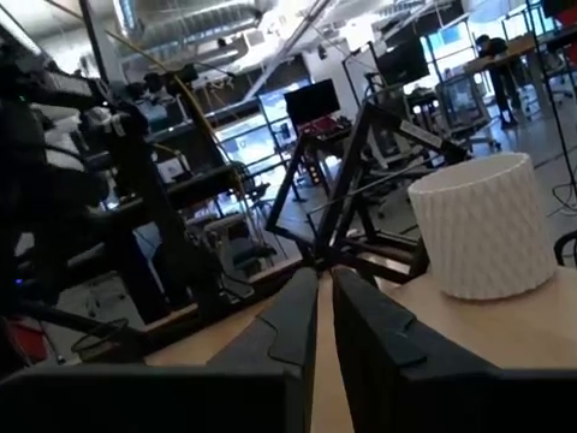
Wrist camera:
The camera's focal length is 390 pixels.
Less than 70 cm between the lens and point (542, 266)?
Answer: yes
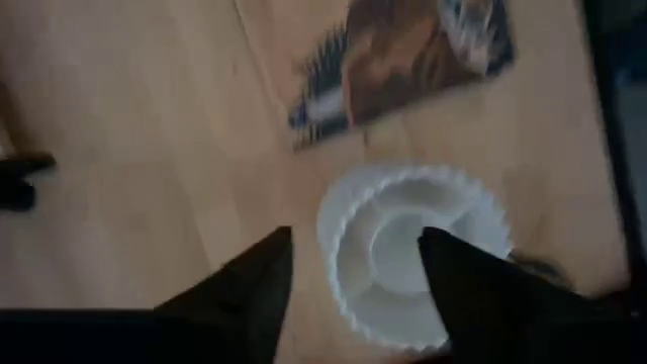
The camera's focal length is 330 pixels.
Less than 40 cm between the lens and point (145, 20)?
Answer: yes
